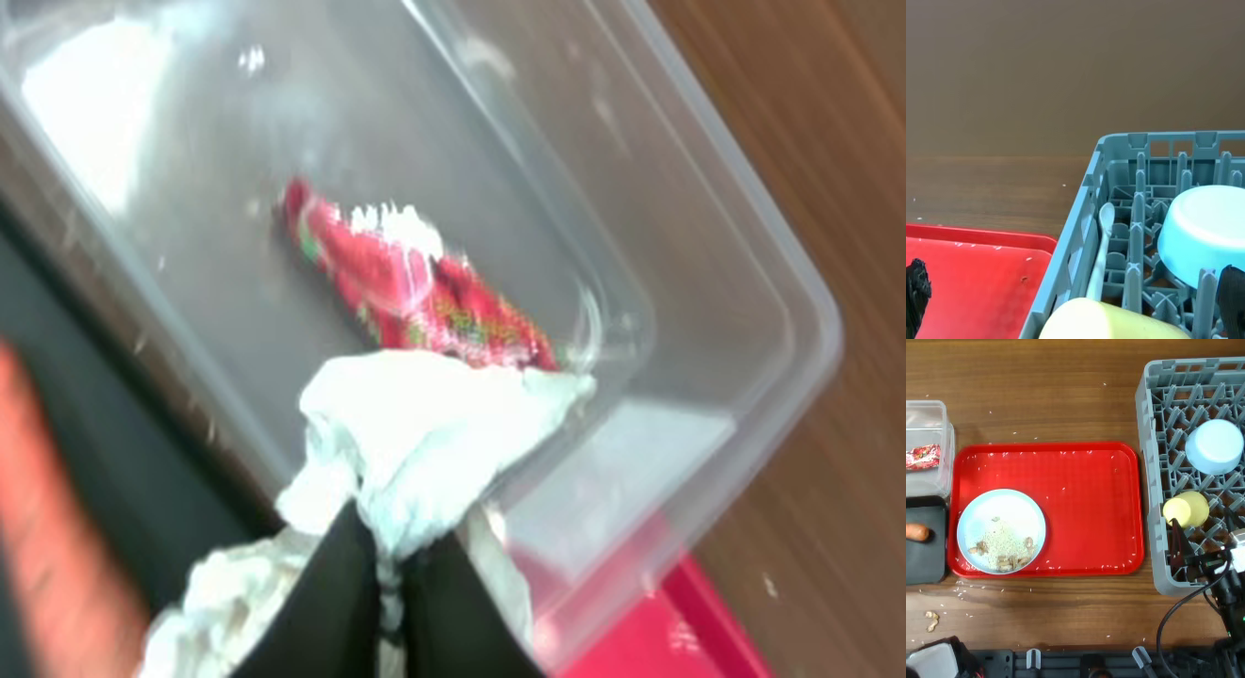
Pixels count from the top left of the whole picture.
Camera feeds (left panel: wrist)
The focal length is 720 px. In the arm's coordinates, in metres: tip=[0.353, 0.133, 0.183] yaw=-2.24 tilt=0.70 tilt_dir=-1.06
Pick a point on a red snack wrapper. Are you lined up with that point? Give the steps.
Red snack wrapper: at (419, 294)
Where the gripper would land if lowered vertically: (238, 456)
Offset right in the image ≈ 0.061 m
Offset up in the image ≈ 0.062 m
Image right, in the arm's axes = (cos(yaw), sin(yaw)) = (cos(-2.24), sin(-2.24)) = (-0.620, -0.784)
Image up, in the arm's axes = (-sin(yaw), cos(yaw)) = (0.784, -0.620)
Move = offset right × image right + offset up × image up = 0.061 × (-0.620, -0.784) + 0.062 × (0.784, -0.620) = (0.011, -0.086) m
Target = tip + move = (0.353, 0.133) + (0.011, -0.086) = (0.364, 0.047) m
Length of the move = √(0.011² + (-0.086)²) = 0.087 m
Lined up (within 0.02 m)? 0.087 ≥ 0.02, so no
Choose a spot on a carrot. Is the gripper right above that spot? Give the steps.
Carrot: at (34, 491)
Where the gripper would land if lowered vertically: (238, 456)
Offset right in the image ≈ -0.069 m
Offset up in the image ≈ -0.011 m
Image right, in the arm's axes = (cos(yaw), sin(yaw)) = (cos(-2.24), sin(-2.24)) = (-0.620, -0.784)
Image up, in the arm's axes = (-sin(yaw), cos(yaw)) = (0.784, -0.620)
Move = offset right × image right + offset up × image up = -0.069 × (-0.620, -0.784) + (-0.011) × (0.784, -0.620) = (0.034, 0.061) m
Target = tip + move = (0.353, 0.133) + (0.034, 0.061) = (0.387, 0.194) m
Length of the move = √(0.034² + 0.061²) = 0.070 m
Lined up (within 0.02 m)? 0.070 ≥ 0.02, so no
